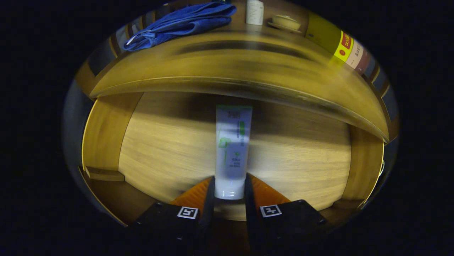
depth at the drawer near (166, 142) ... 15.9 cm
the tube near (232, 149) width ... 3.6 cm
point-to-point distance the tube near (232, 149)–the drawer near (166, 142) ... 10.3 cm
